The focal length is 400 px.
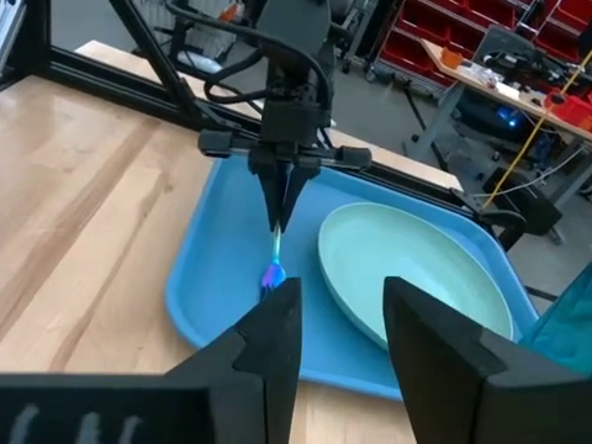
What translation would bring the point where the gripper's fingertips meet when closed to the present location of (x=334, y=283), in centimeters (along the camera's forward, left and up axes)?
(28.5, -2.6, -4.1)

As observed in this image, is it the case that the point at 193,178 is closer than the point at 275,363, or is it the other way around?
the point at 275,363

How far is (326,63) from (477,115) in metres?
2.853

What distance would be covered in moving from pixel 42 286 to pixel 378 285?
0.327 metres

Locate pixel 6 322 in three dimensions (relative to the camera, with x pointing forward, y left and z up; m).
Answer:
(0.285, 0.206, -0.072)

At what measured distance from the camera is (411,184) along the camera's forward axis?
26.19 inches

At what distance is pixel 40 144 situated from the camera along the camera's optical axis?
1.429ft

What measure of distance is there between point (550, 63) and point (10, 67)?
2867 millimetres

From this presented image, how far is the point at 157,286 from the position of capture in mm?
354

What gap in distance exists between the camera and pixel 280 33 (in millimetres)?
336

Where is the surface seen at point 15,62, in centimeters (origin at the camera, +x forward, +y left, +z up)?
(51.5, 36.0, 20.5)

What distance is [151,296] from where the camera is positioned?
344 millimetres

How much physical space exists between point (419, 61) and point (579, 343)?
3.808 m

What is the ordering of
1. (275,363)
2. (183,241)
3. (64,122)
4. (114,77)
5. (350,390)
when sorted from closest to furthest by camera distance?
(275,363) → (350,390) → (183,241) → (64,122) → (114,77)

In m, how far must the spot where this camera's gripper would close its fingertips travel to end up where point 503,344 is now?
0.048

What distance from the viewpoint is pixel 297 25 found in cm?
33.7

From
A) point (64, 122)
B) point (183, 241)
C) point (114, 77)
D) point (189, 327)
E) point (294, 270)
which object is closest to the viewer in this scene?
point (189, 327)

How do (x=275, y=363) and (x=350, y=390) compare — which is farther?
(x=350, y=390)

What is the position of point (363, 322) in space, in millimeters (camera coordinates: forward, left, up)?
(371, -62, -93)

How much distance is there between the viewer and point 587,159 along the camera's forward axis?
2.746m

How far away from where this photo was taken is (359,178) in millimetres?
618

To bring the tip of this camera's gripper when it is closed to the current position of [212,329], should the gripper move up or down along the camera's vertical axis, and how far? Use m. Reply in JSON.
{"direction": "down", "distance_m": 0.073}

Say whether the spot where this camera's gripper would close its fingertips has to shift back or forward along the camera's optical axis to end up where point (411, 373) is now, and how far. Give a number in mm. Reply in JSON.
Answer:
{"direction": "back", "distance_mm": 24}

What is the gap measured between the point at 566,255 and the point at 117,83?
294.6 centimetres

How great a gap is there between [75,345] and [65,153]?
242 millimetres

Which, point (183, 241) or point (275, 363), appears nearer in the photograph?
point (275, 363)

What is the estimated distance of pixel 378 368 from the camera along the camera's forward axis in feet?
1.224
